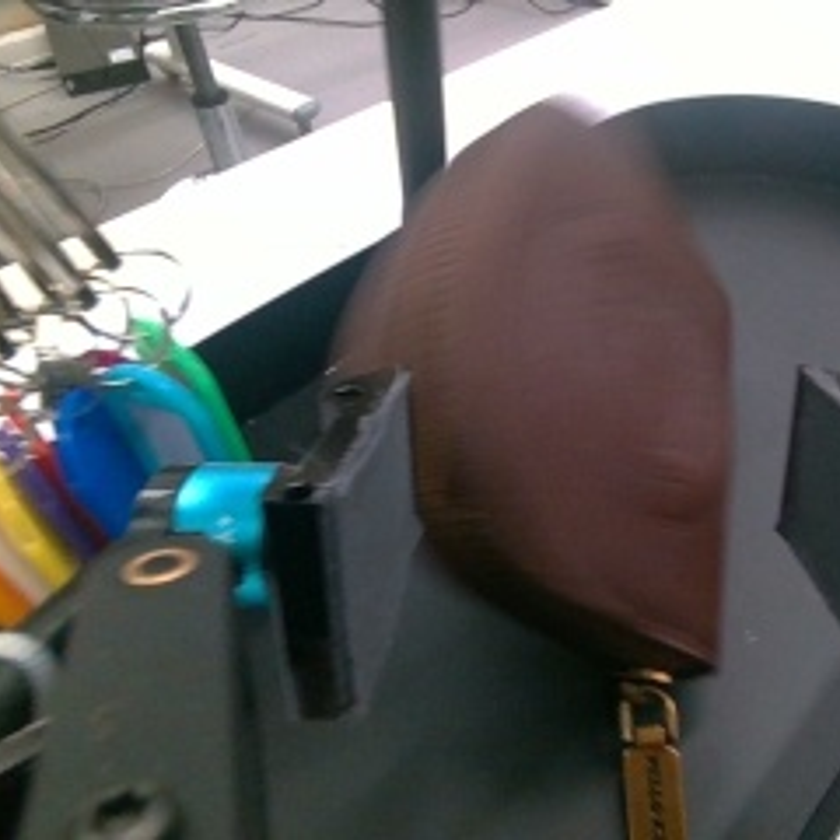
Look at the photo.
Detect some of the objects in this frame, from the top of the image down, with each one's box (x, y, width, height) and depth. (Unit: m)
1. colorful key tag: [94, 364, 140, 108]; 0.131 m
2. colorful key tag: [56, 388, 94, 151]; 0.127 m

